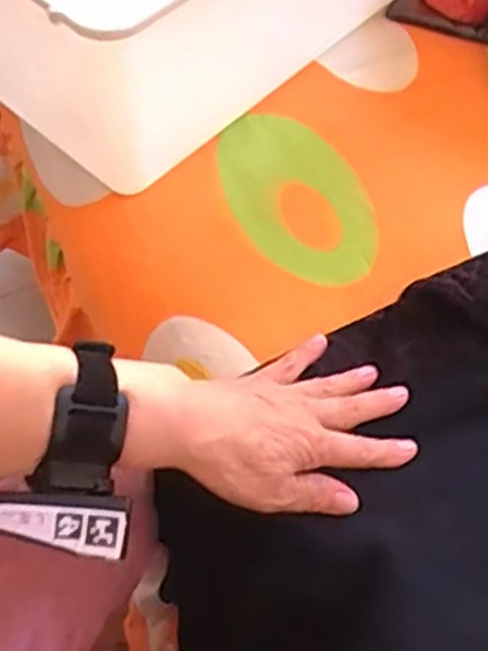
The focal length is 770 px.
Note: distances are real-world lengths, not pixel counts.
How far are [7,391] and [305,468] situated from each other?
17.9 centimetres

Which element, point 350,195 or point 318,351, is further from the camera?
point 350,195

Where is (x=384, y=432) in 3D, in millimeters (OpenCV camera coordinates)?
(89, 68, 496)

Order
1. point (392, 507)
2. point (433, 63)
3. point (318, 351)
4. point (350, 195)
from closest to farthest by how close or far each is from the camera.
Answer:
point (392, 507), point (318, 351), point (350, 195), point (433, 63)

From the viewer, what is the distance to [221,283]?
57.6 centimetres

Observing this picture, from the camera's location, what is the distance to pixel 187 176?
0.611 metres

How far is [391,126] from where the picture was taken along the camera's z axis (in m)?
0.661

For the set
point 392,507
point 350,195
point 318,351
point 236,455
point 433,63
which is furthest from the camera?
point 433,63

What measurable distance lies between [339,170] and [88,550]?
13.79 inches

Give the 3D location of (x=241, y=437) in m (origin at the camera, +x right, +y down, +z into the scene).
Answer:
(-0.001, 0.059, 0.408)

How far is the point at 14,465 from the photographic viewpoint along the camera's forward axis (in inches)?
14.09

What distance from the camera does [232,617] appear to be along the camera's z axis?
1.559ft

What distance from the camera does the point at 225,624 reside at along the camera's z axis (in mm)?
479

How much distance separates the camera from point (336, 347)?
526 mm

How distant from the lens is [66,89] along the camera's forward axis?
547 millimetres

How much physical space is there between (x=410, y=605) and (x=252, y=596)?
0.315 feet

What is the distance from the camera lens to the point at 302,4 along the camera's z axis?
23.30 inches

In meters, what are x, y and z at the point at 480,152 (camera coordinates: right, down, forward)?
(0.201, -0.147, 0.653)

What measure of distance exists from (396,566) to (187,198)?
0.310m

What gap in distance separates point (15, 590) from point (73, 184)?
474mm

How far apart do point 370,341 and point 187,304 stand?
13.9 cm

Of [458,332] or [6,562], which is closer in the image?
[6,562]

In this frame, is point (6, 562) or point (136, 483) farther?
point (136, 483)
